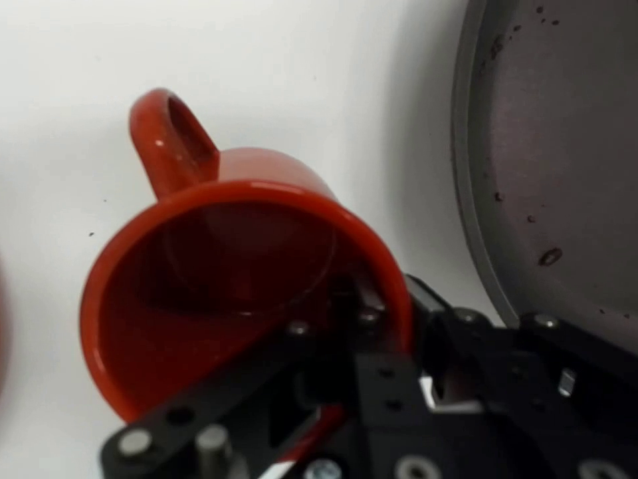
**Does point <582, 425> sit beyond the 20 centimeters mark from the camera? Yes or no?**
No

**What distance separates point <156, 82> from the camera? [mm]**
About 230 millimeters from the camera.

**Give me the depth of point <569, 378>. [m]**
Point <569, 378> sits about 0.114 meters away.

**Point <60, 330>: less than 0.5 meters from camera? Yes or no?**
Yes

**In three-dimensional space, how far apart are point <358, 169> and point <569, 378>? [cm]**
I'd say 15.6 centimeters.

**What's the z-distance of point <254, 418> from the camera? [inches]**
I'd say 3.8 inches.

